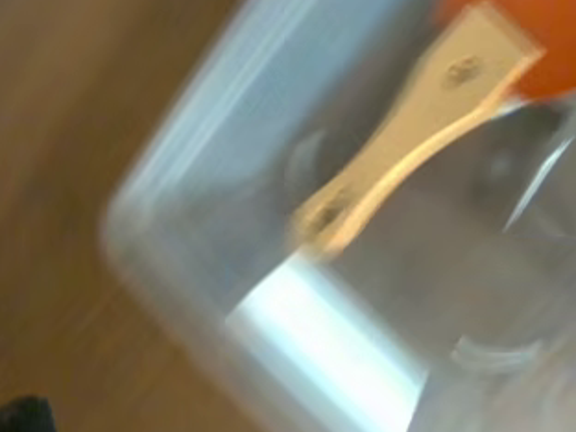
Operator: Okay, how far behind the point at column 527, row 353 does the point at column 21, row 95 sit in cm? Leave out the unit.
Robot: 7.7
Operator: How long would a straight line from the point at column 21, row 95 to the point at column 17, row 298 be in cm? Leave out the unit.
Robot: 12.4
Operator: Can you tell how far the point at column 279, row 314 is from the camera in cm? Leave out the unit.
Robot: 32.1
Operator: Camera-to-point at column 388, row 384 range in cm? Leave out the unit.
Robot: 30.6
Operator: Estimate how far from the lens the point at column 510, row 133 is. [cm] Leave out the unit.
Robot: 26.1
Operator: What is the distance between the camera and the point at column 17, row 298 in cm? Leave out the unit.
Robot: 38.4
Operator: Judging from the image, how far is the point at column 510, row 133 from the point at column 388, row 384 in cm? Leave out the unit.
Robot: 14.0
